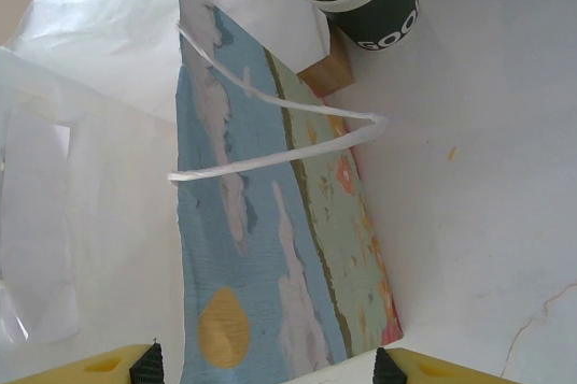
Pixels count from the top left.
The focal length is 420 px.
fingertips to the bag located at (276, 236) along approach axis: 4.7 in
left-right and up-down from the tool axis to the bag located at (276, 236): 0.2 in to the right and 1.4 in down
